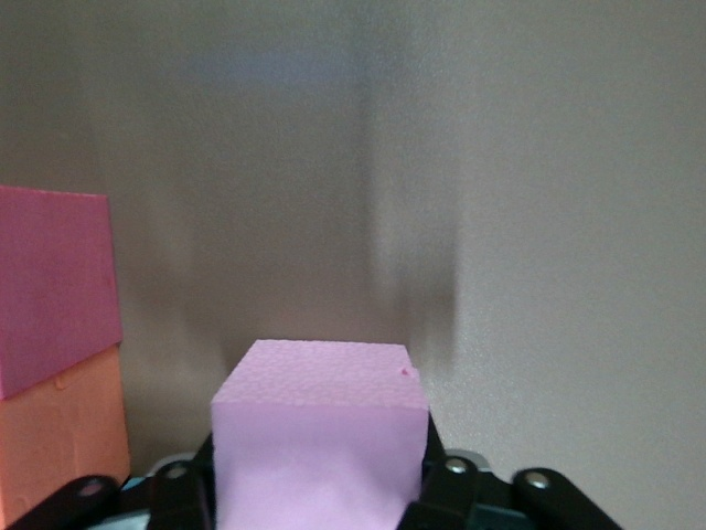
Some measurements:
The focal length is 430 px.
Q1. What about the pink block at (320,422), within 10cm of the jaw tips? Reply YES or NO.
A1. YES

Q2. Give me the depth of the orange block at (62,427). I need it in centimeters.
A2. 14.1cm

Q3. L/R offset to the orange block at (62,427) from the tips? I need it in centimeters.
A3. left: 8.7cm

